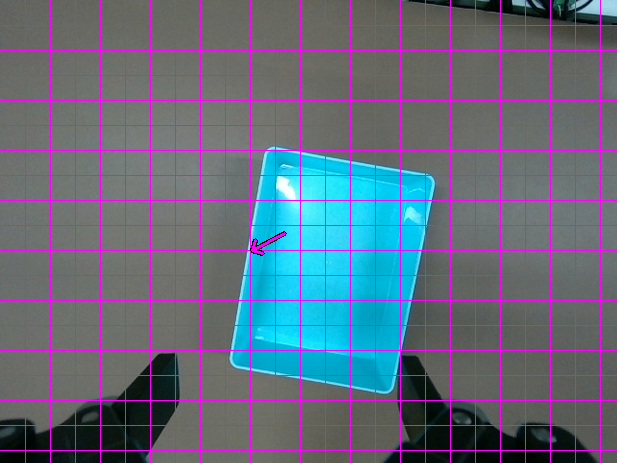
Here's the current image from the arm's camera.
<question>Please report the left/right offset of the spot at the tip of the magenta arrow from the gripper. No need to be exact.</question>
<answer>Left 77 mm</answer>
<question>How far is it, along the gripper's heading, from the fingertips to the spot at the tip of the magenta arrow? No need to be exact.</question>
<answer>About 385 mm</answer>
